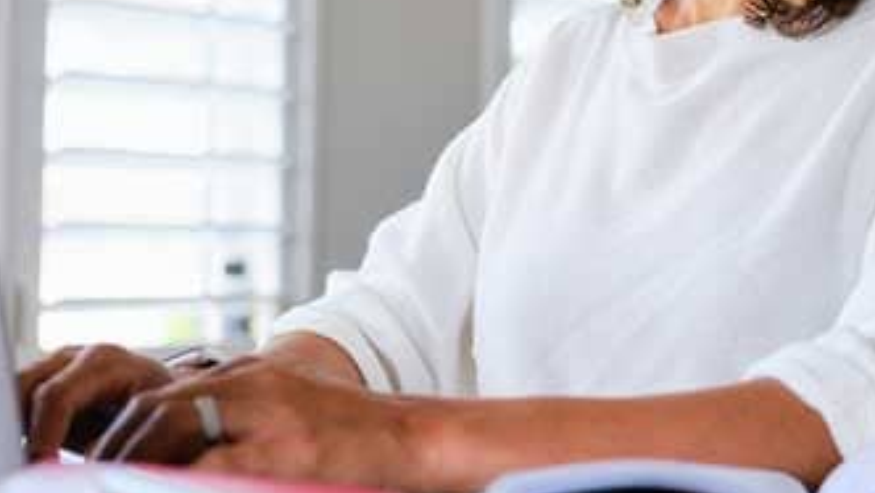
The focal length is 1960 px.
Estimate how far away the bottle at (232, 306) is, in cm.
320.3
